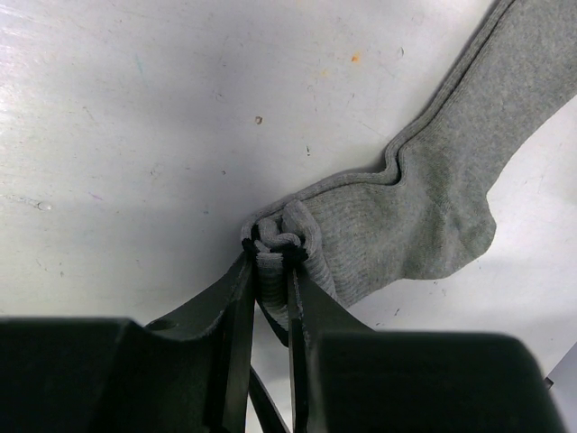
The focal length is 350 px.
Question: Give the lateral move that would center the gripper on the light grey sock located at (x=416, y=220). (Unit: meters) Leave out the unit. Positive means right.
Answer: 0.074

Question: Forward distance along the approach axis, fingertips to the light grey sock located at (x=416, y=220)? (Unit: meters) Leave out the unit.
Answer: 0.038

